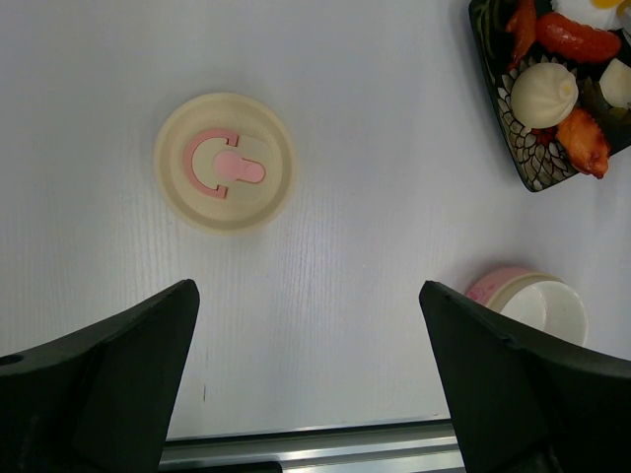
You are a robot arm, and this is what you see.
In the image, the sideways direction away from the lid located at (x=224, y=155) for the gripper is right.
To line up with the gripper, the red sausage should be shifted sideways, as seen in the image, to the left.
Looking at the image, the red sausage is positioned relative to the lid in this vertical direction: up.
